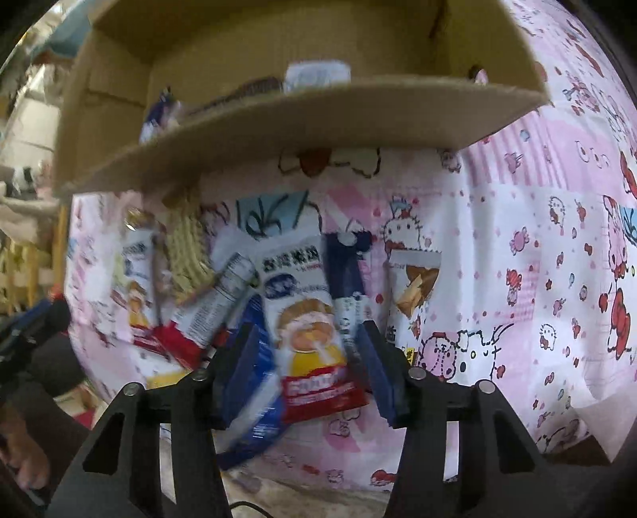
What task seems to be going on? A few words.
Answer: Sorting or packing snack packets
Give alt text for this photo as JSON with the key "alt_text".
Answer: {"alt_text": "Black gripper jaws over a pile of packaged snacks on a pink cartoon-print cloth, with a cardboard box behind"}
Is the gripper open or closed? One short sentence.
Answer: The gripper is open.
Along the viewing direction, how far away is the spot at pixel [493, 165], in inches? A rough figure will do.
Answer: Seen from the camera, the spot at pixel [493, 165] lies at a depth of 4 in.
